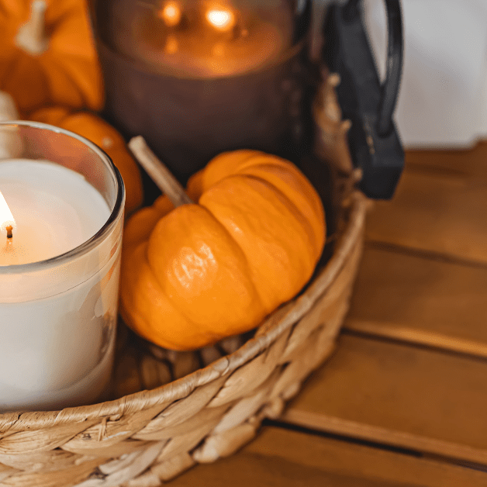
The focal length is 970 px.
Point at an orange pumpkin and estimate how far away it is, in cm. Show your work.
Position in the image: (222, 250)
Edge pixels: (129, 323), (309, 181)
Size in the image = sqrt((309 - 129)**2 + (323 - 181)**2) = 229 px
Physical size ~ 8.7 cm
Distance from the camera = focal length * physical size / size in the image = 970 * 8.7 / 229 = 36.9 cm
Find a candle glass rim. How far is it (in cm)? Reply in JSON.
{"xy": [10, 267], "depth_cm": 29.5}
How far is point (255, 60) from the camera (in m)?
0.419
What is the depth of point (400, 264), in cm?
46.2
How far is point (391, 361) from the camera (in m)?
0.413
